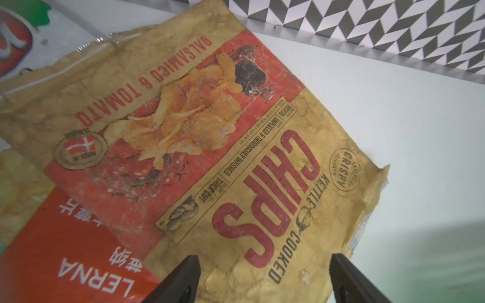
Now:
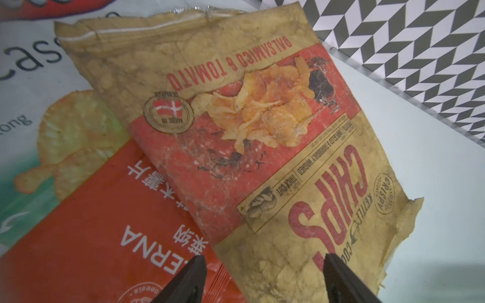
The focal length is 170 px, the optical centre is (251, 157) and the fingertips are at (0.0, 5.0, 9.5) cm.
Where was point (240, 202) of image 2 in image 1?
[158, 218]
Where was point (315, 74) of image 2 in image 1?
[241, 65]
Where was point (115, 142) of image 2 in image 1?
[47, 185]
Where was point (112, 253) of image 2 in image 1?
[50, 285]
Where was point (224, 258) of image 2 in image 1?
[154, 271]
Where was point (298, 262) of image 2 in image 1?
[228, 263]
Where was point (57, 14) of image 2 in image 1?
out of view
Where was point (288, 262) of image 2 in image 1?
[216, 265]
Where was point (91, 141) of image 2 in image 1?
[24, 191]
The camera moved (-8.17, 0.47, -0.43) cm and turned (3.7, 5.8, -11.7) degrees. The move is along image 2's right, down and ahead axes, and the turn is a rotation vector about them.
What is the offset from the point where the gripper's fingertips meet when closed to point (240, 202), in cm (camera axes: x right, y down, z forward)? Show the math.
Match in image 1: (158, 218)
Lens distortion: small
Without the rotation = (158, 218) rotated by (-3.7, -5.8, 11.7) degrees = (119, 211)
Parallax in x = 119 − 240 = -121 px
Pixels from centre = 119 − 251 = -132 px
Depth = (focal length × move right − pixels from centre × move ahead) ÷ parallax = (170 × (-8.17) − (-132) × (-0.43)) ÷ (-121) = (-1388.9 − 56.76) ÷ (-121) = -1445.66 ÷ (-121) = 11.9 cm
Right of the camera ≈ -0.8 cm
Down from the camera ≈ 3.0 cm
Offset = (right, down, depth) − fingertips = (-0.8, 3.0, 11.9) − (0.0, 5.0, 9.5) = (-0.8, -2.0, 2.4) cm
Between the fingers? no
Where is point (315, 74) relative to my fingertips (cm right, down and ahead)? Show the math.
Match in image 1: (241, 65)
Lens distortion: small
Without the rotation = (241, 65) rotated by (-3.7, -5.8, 11.7) degrees = (242, 76)
Parallax in x = 242 − 315 = -73 px
Pixels from centre = 242 − 251 = -9 px
Depth = (focal length × move right − pixels from centre × move ahead) ÷ parallax = (170 × (-8.17) − (-9) × (-0.43)) ÷ (-73) = (-1388.9 − 3.87) ÷ (-73) = -1392.77 ÷ (-73) = 19.1 cm
Right of the camera ≈ 7.2 cm
Down from the camera ≈ -8.7 cm
Offset = (right, down, depth) − fingertips = (7.2, -8.7, 19.1) − (0.0, 5.0, 9.5) = (7.2, -13.7, 9.6) cm
Between the fingers? no
